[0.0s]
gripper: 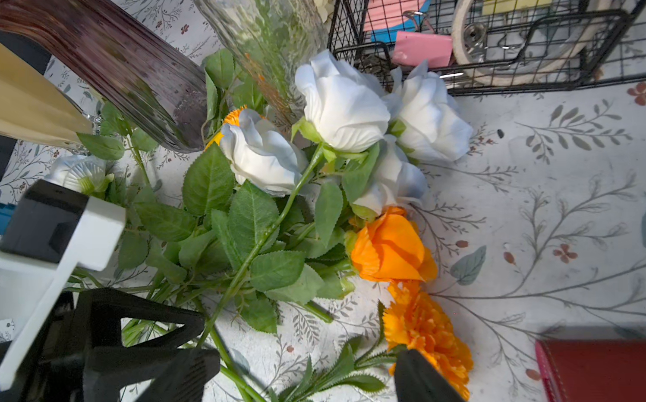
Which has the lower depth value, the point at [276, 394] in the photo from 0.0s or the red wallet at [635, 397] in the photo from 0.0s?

The red wallet at [635, 397] in the photo from 0.0s.

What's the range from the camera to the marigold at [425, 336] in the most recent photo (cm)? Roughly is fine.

It's 18 cm away.

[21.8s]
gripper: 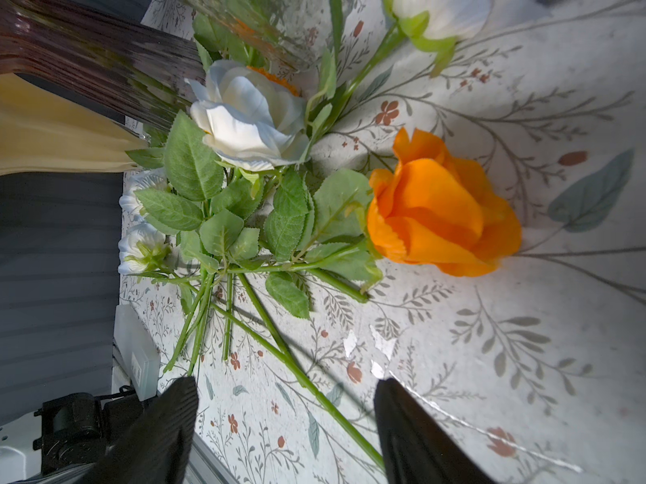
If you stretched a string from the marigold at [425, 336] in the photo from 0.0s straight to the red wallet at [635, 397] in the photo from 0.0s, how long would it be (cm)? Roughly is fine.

It's about 11 cm.

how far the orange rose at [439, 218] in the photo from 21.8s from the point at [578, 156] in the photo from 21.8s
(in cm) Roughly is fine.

~7 cm

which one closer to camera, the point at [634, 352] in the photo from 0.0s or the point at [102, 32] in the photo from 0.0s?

The closer one is the point at [634, 352] in the photo from 0.0s.

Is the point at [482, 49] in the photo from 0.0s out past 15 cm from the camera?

Yes

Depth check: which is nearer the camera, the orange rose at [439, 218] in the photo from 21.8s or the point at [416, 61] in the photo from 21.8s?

The orange rose at [439, 218] in the photo from 21.8s.

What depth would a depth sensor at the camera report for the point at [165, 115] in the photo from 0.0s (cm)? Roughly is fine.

30 cm.

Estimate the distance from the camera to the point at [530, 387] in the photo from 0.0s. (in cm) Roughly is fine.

20 cm from the camera.

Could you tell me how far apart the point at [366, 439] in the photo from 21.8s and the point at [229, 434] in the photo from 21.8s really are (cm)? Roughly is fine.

Just about 18 cm.

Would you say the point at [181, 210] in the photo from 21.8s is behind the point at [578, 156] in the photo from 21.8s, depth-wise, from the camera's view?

Yes

